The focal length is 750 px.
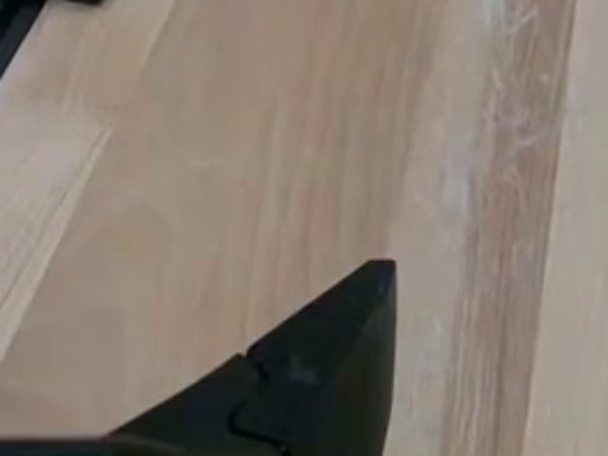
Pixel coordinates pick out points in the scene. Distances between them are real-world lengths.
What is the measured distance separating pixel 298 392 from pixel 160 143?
186 mm

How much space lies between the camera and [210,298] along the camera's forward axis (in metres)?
0.220

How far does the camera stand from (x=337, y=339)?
8.0 centimetres

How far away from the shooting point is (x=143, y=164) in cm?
24.2

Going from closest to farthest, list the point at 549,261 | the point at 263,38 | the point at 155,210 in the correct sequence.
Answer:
the point at 549,261, the point at 155,210, the point at 263,38

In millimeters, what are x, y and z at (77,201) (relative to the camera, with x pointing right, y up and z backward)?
(-66, 9, -240)

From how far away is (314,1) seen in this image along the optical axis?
0.861 ft

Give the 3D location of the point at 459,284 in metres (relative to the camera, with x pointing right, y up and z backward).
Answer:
(0.045, -0.016, -0.210)

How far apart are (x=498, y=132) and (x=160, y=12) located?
126 millimetres

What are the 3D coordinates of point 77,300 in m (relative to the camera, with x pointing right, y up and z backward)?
(-0.061, -0.019, -0.226)

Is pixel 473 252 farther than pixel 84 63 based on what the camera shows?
No

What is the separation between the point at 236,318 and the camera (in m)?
0.216

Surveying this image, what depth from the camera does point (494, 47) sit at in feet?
0.799

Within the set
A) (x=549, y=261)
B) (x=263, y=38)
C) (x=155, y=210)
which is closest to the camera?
(x=549, y=261)

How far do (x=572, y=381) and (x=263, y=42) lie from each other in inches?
5.85

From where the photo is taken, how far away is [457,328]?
0.673ft

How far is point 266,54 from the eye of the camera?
0.255m

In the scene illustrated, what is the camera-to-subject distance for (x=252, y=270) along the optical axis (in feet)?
0.728

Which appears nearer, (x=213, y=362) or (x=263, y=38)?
(x=213, y=362)

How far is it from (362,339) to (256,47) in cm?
19.1

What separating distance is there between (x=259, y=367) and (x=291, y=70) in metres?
0.188

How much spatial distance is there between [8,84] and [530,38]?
0.572ft
